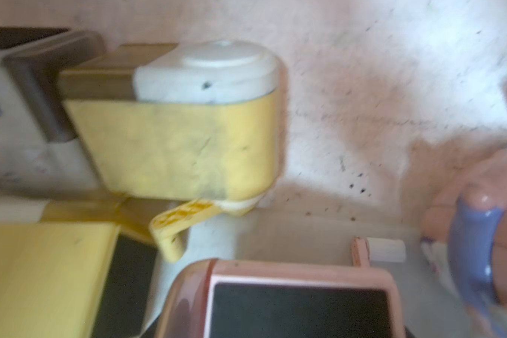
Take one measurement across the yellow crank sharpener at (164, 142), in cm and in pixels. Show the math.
True span ≈ 9.4 cm
Edge pixels: (100, 175), (279, 83)
Span in pixels = sqrt((279 - 100)^2 + (175 - 83)^2) = 201 px
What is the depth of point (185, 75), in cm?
9.6
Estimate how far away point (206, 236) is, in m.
0.151
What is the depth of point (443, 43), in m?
0.118
